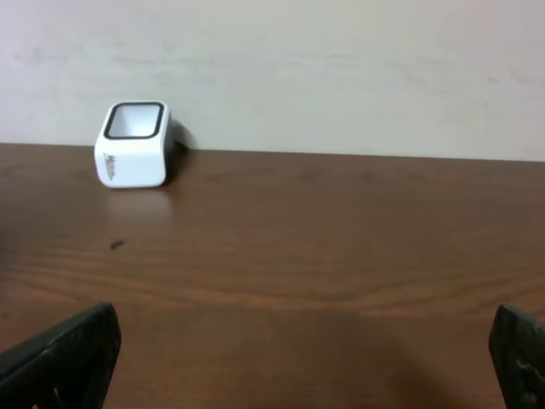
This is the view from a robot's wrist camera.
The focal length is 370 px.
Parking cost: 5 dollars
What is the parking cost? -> The parking cost is 5 dollars.
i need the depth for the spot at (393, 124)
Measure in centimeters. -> 57.1 centimetres
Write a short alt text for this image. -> White device on a wooden tabletop
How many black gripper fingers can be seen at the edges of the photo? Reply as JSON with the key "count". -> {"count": 2}
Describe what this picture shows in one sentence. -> A small white device with a dark-rimmed square face sits at the back of a brown wooden surface against a pale wall, with two black gripper fingers at the lower edges of the view.
